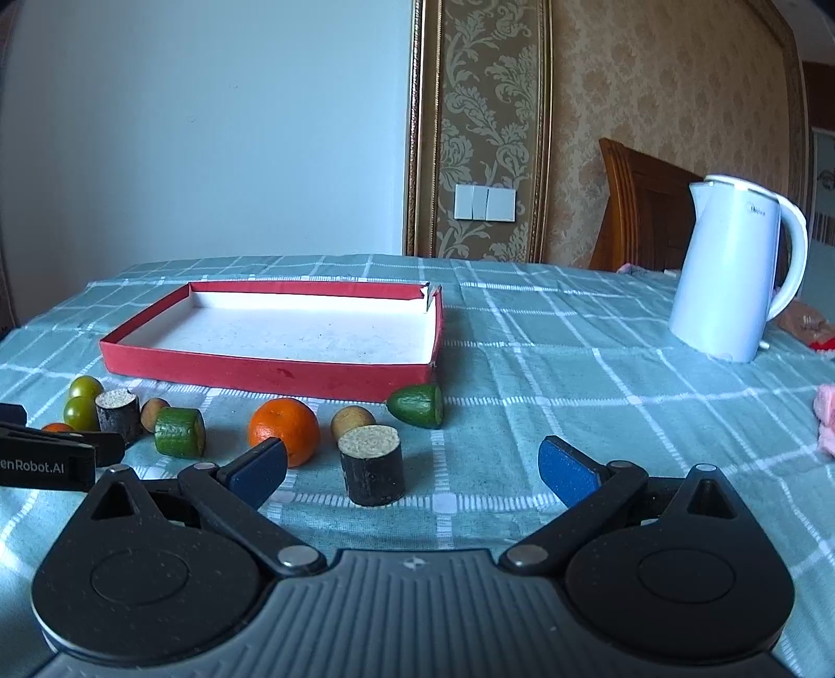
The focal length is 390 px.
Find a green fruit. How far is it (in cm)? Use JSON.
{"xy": [418, 406], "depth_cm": 26.1}
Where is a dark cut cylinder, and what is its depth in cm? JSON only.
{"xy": [369, 450], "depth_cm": 19.6}
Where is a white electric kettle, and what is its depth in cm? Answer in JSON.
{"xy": [723, 304], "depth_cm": 38.1}
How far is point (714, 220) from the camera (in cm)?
37.1
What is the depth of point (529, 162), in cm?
94.6
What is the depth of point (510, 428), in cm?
27.3
